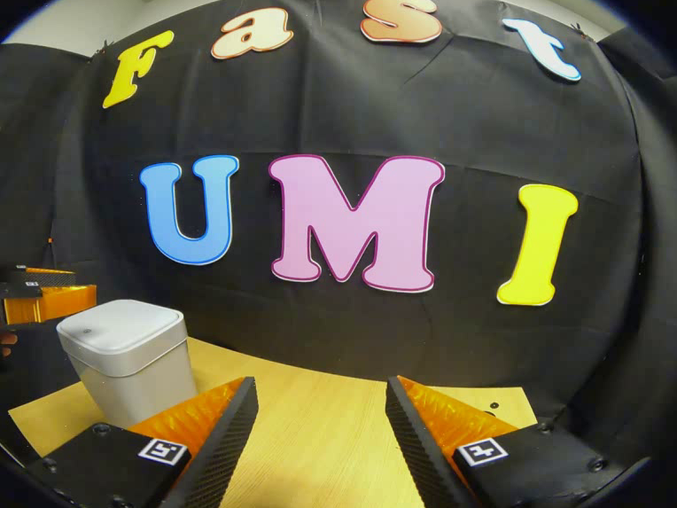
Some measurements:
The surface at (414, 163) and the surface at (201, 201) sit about 0.488 meters from each other.
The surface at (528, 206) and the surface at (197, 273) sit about 0.798 meters from each other.
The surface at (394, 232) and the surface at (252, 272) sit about 0.338 meters from each other.
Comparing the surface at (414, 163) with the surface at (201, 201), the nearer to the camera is the surface at (414, 163).
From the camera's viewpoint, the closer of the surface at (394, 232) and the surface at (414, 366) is the surface at (394, 232).
